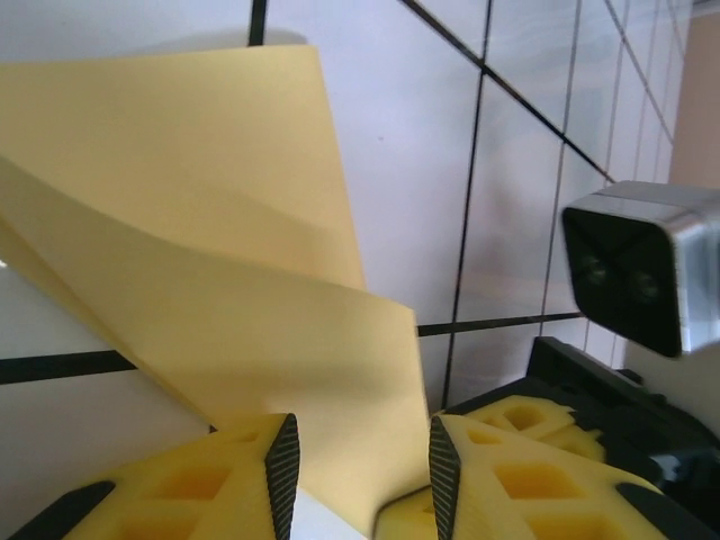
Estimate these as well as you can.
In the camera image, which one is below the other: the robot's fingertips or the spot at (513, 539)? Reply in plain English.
The spot at (513, 539) appears below the robot's fingertips in the camera image.
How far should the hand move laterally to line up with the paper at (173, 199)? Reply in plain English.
Best guess: 3.6cm left.
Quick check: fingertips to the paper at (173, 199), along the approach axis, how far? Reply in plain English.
1.2cm more.
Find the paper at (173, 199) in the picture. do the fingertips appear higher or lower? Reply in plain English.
In the picture, the fingertips appear lower than the paper at (173, 199).
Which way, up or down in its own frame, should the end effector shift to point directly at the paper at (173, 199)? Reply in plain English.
The gripper should go up.
